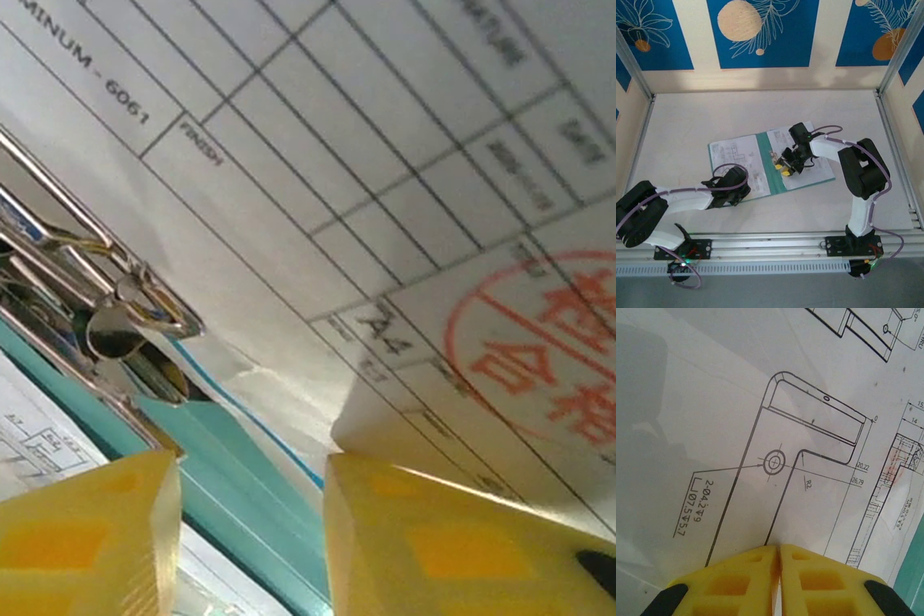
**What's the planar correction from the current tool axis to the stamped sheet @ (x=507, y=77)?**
Correction is 1.8 cm to the right and 6.3 cm up.

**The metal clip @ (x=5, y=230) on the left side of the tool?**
Yes

